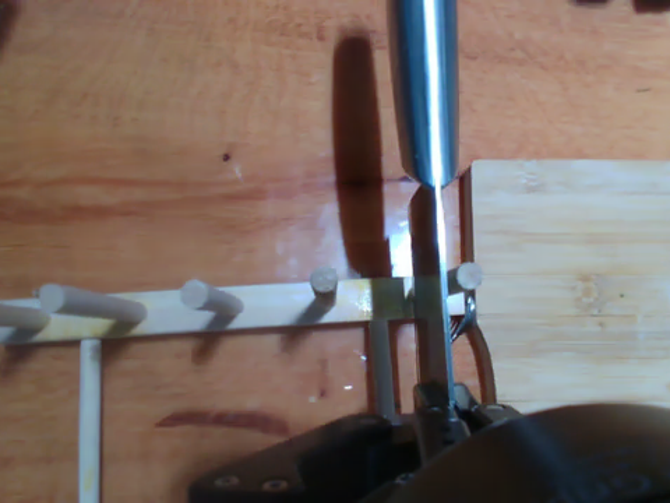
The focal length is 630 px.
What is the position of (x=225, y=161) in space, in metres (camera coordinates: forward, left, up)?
(0.314, 0.054, 0.045)

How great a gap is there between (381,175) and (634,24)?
156mm

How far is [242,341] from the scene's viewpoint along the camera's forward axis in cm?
30.0

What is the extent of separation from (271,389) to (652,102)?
0.239m

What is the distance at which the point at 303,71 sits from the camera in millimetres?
322

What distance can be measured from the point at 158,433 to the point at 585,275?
21.0 cm

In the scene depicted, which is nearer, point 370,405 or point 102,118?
point 370,405

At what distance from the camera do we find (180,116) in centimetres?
31.7

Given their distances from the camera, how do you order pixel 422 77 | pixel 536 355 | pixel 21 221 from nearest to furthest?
pixel 422 77
pixel 536 355
pixel 21 221

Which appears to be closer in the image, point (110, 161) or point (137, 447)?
point (137, 447)

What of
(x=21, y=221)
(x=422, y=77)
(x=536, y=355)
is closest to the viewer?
(x=422, y=77)

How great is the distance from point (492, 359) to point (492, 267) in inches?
1.66

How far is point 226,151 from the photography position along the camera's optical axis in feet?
1.032

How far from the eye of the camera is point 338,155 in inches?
12.42

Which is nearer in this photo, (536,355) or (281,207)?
(536,355)

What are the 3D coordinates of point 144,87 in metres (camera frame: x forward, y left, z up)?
(0.319, 0.096, 0.083)

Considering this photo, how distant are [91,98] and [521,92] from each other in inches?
8.54

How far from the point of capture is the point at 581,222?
0.975 feet

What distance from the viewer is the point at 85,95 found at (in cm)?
31.8

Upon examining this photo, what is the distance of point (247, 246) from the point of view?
30.7 centimetres

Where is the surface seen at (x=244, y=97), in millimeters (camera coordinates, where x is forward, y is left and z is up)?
(319, 45, 78)

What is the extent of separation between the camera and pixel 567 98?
0.323m

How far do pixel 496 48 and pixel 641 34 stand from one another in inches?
3.02
